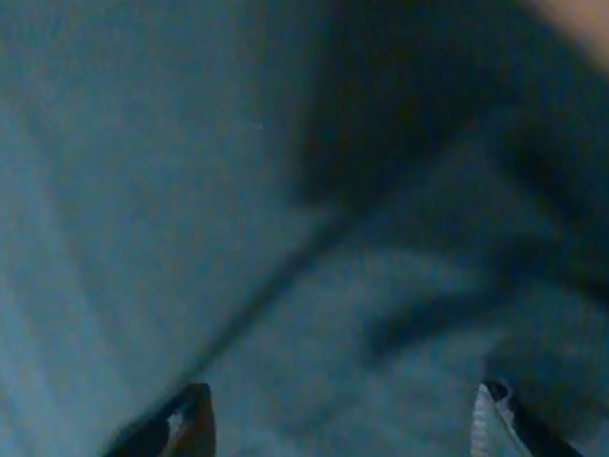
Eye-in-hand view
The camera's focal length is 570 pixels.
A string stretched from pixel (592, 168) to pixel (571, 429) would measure 5.4 cm.
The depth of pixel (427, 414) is 12.9 cm.
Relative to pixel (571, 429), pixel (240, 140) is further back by 2.2 cm.
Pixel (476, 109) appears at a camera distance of 9.7 cm.
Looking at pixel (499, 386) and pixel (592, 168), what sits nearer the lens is pixel (592, 168).
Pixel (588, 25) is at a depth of 8.2 cm.
